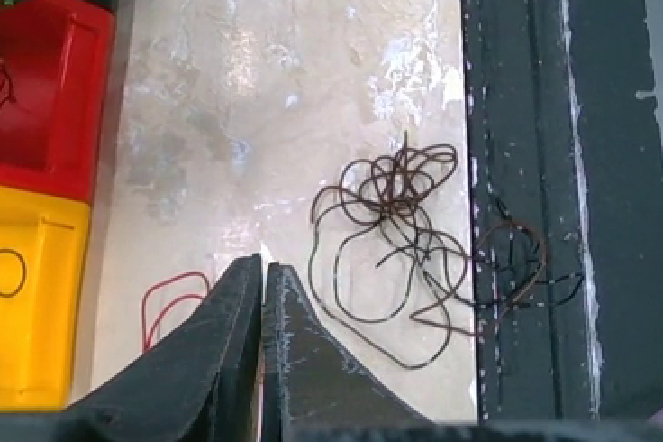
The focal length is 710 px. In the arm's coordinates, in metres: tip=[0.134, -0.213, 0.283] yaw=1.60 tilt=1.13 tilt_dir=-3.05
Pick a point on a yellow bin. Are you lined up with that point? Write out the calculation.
Yellow bin: pixel (65, 298)
Going straight down, the gripper lands at: (339, 332)
Error right in the image ~ -0.152 m
Error up in the image ~ 0.017 m
Image right, in the arm's axes = (cos(yaw), sin(yaw)) = (cos(1.60), sin(1.60)) = (-0.029, 1.000)
Image up, in the arm's axes = (-sin(yaw), cos(yaw)) = (-1.000, -0.029)
Move = error right * image right + error up * image up = -0.152 * (-0.029, 1.000) + 0.017 * (-1.000, -0.029) = (-0.013, -0.152) m
Target = tip + move = (0.134, -0.213) + (-0.013, -0.152) = (0.121, -0.365) m
Length of the move = sqrt((-0.013)**2 + (-0.152)**2) = 0.153 m
Lined up (within 0.02 m)? 0.153 >= 0.02, so no
